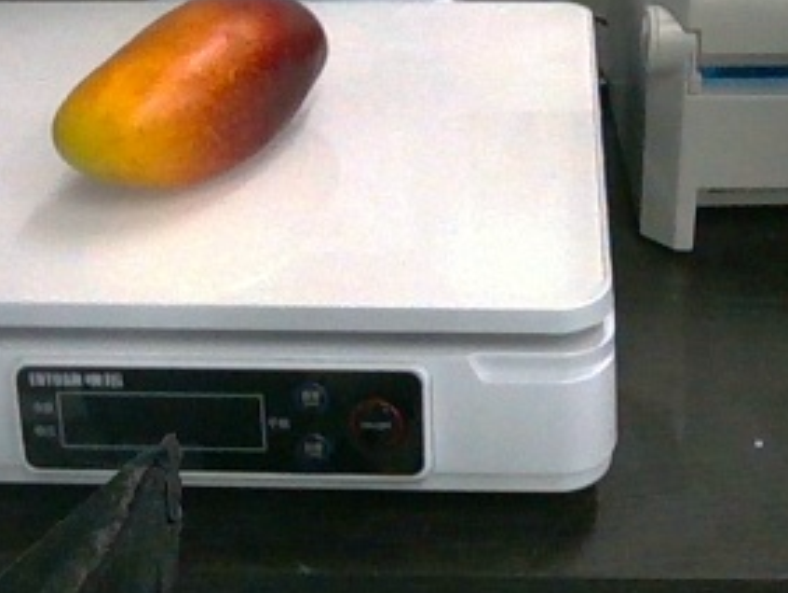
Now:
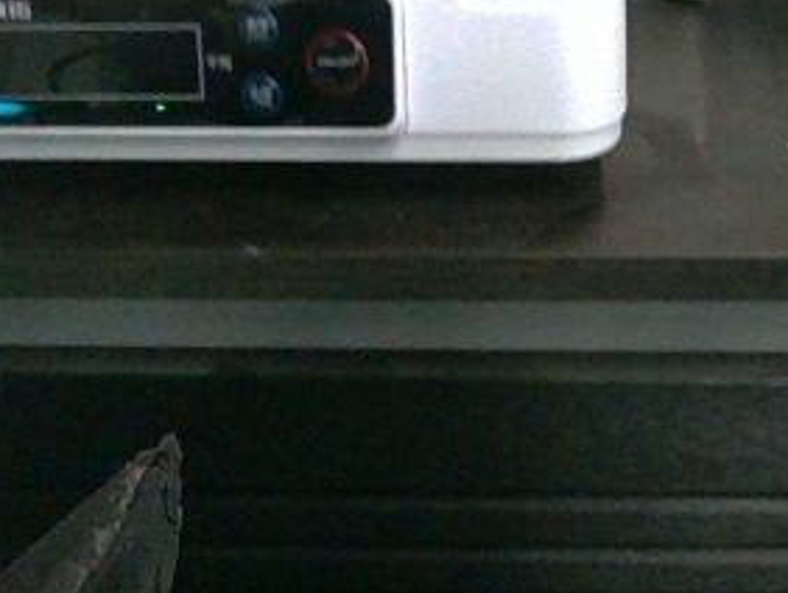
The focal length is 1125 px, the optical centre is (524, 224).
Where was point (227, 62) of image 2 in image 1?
[286, 424]
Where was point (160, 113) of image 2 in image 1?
[230, 461]
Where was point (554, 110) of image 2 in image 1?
[555, 459]
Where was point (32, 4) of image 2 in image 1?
[124, 376]
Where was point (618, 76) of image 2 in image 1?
[608, 430]
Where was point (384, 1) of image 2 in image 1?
[415, 377]
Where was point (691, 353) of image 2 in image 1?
out of view
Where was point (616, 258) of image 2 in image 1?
[605, 577]
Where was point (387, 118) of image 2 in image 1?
[416, 469]
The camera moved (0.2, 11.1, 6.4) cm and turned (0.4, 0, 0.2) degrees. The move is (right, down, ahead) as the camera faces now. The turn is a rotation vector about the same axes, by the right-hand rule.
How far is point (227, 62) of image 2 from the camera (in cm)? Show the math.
Match in image 1: (286, 424)
Lens distortion: small
Corrected for the turn = (286, 424) rotated by (-0.4, 0, -0.2) degrees = (286, 433)
Parallax in y = 433 - 62 = 371 px
Pixels from centre = 433 - 224 = 209 px
Depth = (focal length * move down - pixels from centre * move ahead) / parallax = (1125 * 11.1 - 209 * 6.4) / 371 = (12487.5 - 1337.6) / 371 = 11149.9 / 371 = 30.1 cm
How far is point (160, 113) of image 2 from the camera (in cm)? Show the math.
Match in image 1: (230, 461)
Lens distortion: small
Corrected for the turn = (230, 461) rotated by (-0.4, 0, -0.2) degrees = (230, 470)
Parallax in y = 470 - 113 = 357 px
Pixels from centre = 470 - 224 = 246 px
Depth = (focal length * move down - pixels from centre * move ahead) / parallax = (1125 * 11.1 - 246 * 6.4) / 357 = (12487.5 - 1574.4) / 357 = 10913.1 / 357 = 30.6 cm
